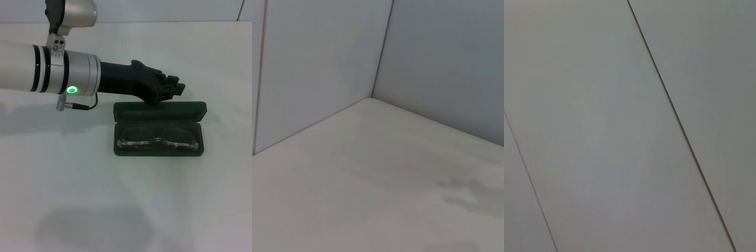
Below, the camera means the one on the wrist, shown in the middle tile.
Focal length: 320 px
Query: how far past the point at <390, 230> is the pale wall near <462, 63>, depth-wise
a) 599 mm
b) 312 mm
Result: b
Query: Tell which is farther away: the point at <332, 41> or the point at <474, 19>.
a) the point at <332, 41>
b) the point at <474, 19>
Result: b
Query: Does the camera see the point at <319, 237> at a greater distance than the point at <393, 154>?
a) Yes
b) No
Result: b
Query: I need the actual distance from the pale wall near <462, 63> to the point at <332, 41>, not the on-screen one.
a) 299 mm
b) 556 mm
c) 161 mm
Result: a
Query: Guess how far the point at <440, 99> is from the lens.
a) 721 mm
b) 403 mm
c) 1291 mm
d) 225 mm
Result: a
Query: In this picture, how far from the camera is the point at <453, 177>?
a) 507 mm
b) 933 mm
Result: a
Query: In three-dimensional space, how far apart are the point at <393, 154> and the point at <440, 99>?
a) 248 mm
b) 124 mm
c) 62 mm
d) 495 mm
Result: a
